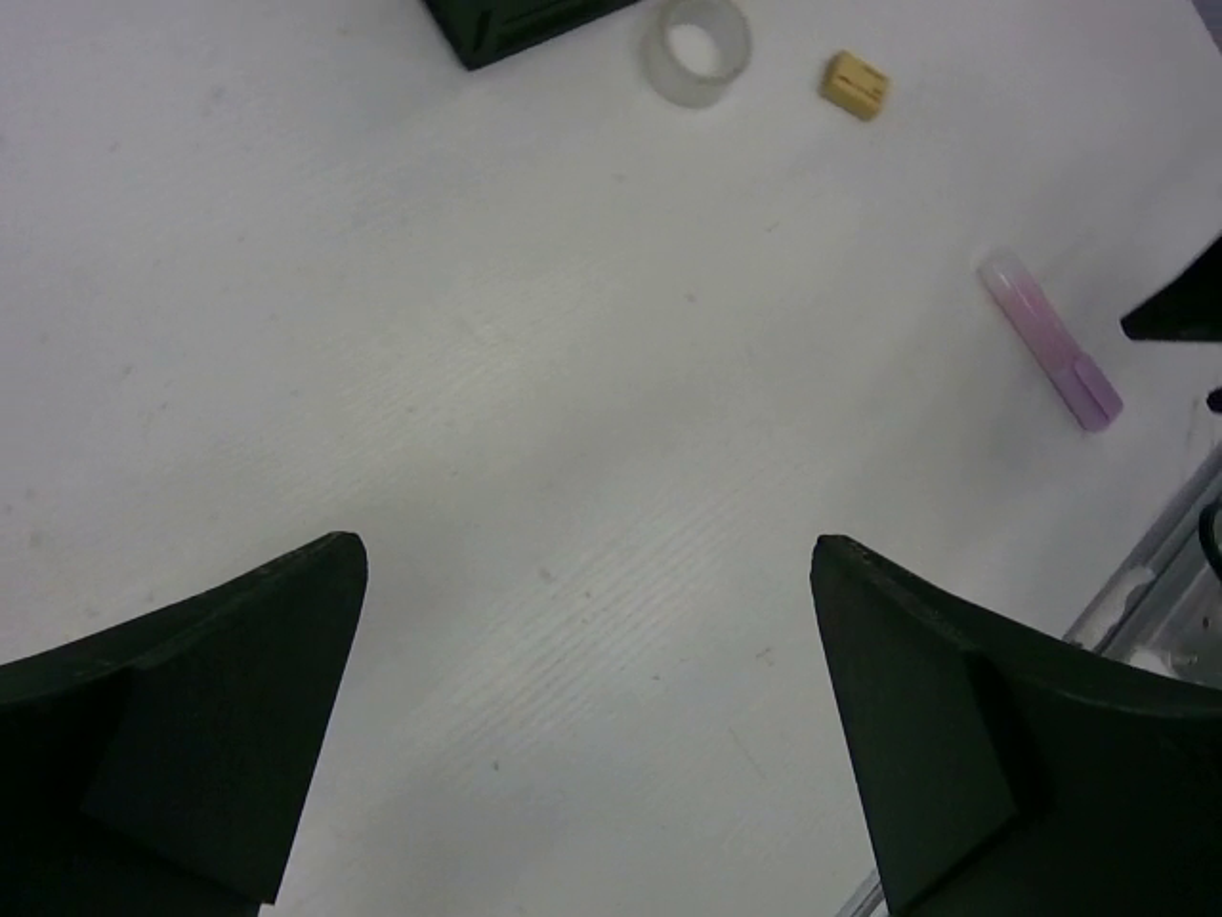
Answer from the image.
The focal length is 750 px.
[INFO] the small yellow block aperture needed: 0.035 m
